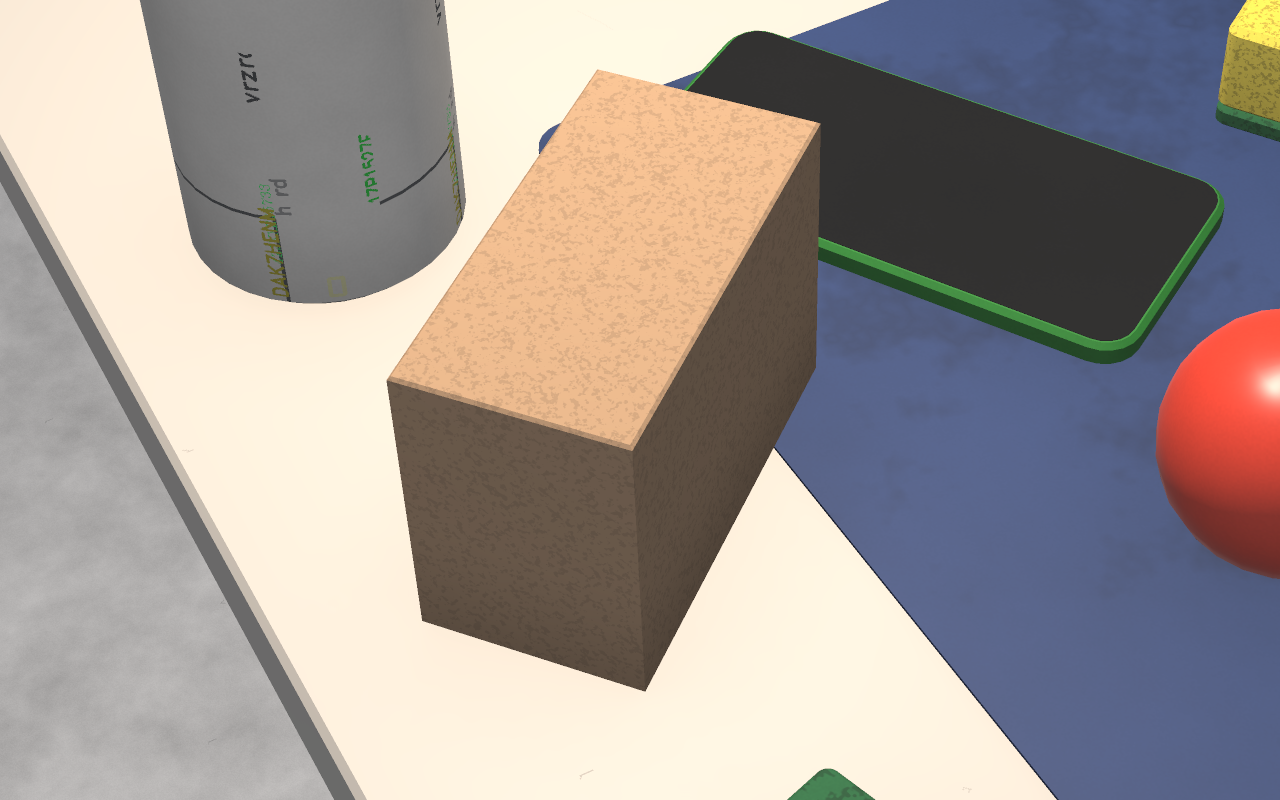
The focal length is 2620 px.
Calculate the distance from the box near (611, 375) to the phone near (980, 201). About 18.8 centimetres.
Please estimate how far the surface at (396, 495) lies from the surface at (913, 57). About 22.4 centimetres.
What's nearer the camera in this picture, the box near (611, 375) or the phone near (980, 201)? The box.
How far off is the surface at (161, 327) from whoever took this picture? About 71.9 centimetres.
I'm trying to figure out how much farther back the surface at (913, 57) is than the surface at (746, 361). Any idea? About 15.7 centimetres.
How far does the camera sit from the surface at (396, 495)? About 67.3 centimetres.
